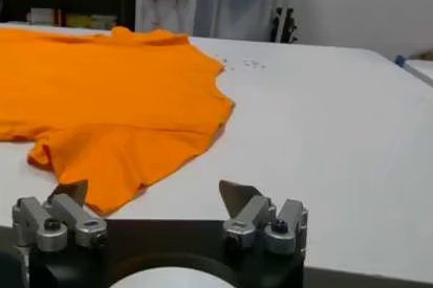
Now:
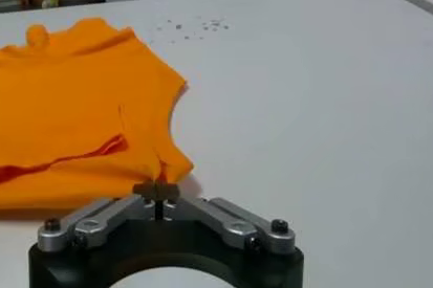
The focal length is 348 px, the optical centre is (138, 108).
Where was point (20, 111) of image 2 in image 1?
[109, 97]
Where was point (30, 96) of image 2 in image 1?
[114, 89]
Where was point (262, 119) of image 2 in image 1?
[296, 129]
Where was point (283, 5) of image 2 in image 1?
[307, 59]
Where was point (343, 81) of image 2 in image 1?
[355, 114]
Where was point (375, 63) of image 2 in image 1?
[379, 107]
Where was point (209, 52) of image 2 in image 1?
[251, 82]
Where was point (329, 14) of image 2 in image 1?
[344, 70]
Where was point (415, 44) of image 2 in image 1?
[410, 100]
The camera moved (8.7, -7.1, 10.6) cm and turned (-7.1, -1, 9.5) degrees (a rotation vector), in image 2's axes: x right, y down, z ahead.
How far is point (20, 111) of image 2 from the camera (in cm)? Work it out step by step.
In image 1: (109, 97)
Lens distortion: small
Without the rotation = (109, 97) rotated by (7.1, 1, -9.5) degrees = (110, 58)
Parallax in x = 110 − 20 = 90 px
Pixels from centre = 110 − 138 = -28 px
Depth = (focal length × move right − pixels from centre × move ahead) / parallax = (348 × 8.7 − (-28) × 10.6) / 90 = (3027.6 − (-296.8)) / 90 = 3324.4 / 90 = 36.9 cm
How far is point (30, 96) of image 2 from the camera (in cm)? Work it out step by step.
In image 1: (114, 89)
Lens distortion: small
Without the rotation = (114, 89) rotated by (7.1, 1, -9.5) degrees = (113, 49)
Parallax in x = 113 − 30 = 83 px
Pixels from centre = 113 − 138 = -25 px
Depth = (focal length × move right − pixels from centre × move ahead) / parallax = (348 × 8.7 − (-25) × 10.6) / 83 = (3027.6 − (-265)) / 83 = 3292.6 / 83 = 39.7 cm
